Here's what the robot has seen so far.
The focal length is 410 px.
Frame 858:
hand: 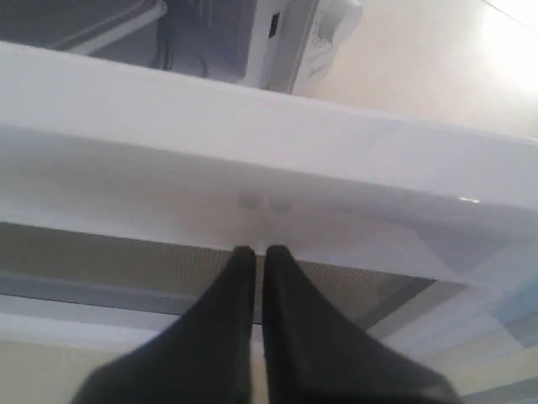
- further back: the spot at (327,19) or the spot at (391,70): The spot at (391,70)
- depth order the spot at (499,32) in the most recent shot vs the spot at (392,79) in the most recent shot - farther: The spot at (499,32) in the most recent shot
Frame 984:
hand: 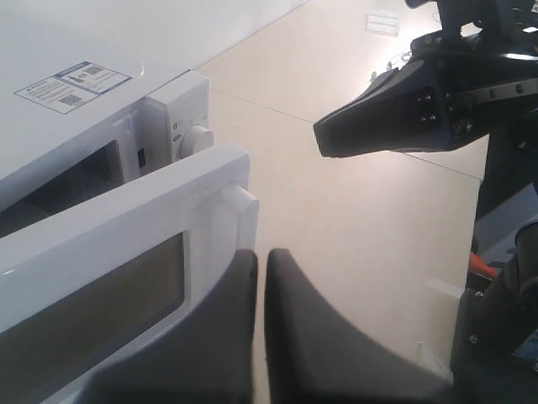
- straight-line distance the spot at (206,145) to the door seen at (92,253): 21 cm
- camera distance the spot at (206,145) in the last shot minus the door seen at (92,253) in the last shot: 18 cm
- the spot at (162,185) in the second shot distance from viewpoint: 32 cm
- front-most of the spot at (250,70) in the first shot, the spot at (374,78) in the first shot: The spot at (250,70) in the first shot
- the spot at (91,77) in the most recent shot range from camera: 43 cm
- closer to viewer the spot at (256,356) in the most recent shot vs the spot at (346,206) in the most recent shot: The spot at (256,356) in the most recent shot
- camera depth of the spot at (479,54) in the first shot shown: 60 cm
